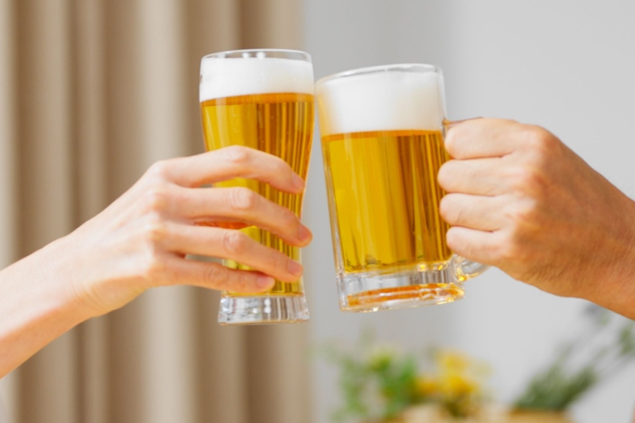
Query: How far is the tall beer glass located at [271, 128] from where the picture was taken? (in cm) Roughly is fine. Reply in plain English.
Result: The depth of the tall beer glass located at [271, 128] is 92 cm.
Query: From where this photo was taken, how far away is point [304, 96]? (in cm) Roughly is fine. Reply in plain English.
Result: The picture puts point [304, 96] at a depth of 93 cm.
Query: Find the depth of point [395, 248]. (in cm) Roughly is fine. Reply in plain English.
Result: The picture puts point [395, 248] at a depth of 94 cm.
